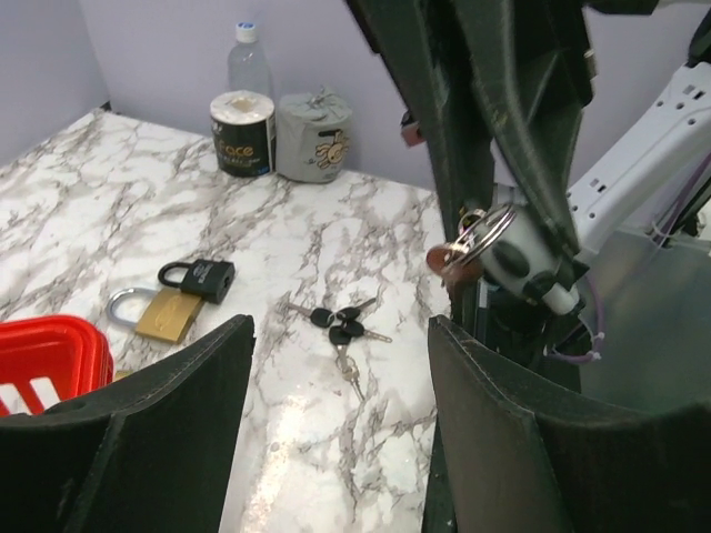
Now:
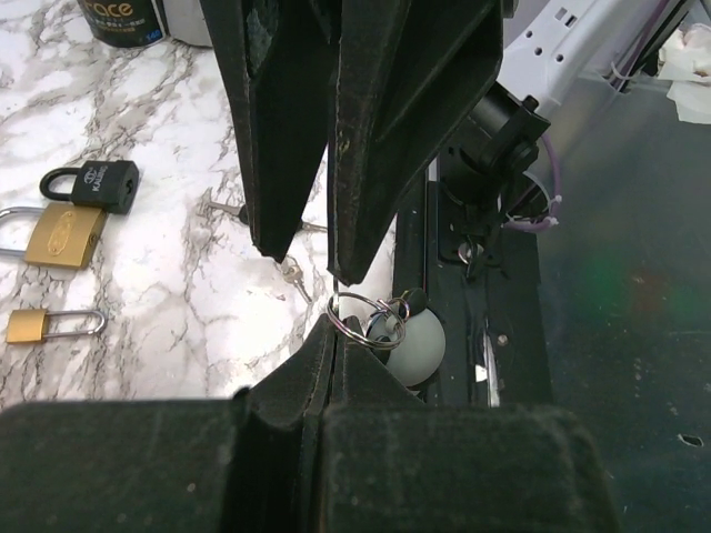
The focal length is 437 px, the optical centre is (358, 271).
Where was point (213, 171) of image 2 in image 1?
[294, 278]
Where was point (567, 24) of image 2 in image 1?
[598, 191]
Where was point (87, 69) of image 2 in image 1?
[208, 190]
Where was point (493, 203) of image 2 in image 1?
[538, 332]
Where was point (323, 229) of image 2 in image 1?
[381, 337]
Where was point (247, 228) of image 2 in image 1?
[316, 329]
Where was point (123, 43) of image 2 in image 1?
[240, 174]
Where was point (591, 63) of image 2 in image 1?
[630, 221]
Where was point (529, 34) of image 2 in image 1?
[568, 195]
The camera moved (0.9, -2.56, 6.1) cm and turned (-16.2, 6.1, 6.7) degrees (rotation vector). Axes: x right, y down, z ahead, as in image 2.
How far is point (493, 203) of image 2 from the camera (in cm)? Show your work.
Match in image 1: (538, 332)
Lens distortion: small
With the camera's turn undone = (538, 332) rotated by (16.2, -6.1, -6.7) degrees = (485, 190)
Disparity in y = 190 - 203 = -13 px
Pixels from centre = 190 - 271 = -81 px
Depth = (focal length * move down - pixels from centre * move ahead) / disparity = (437 * (-2.56) - (-81) * 6.1) / (-13) = (-1118.72 - (-494.1)) / (-13) = -624.62 / (-13) = 48.0 cm
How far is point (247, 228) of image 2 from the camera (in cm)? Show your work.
Match in image 1: (316, 329)
Lens distortion: small
With the camera's turn undone = (316, 329) rotated by (16.2, -6.1, -6.7) degrees = (268, 212)
Disparity in x = 268 - 247 = 21 px
Pixels from centre = 268 - 358 = -90 px
Depth = (focal length * move right - pixels from centre * move ahead) / disparity = (437 * 0.9 - (-90) * 6.1) / 21 = (393.3 - (-549)) / 21 = 942.3 / 21 = 44.9 cm
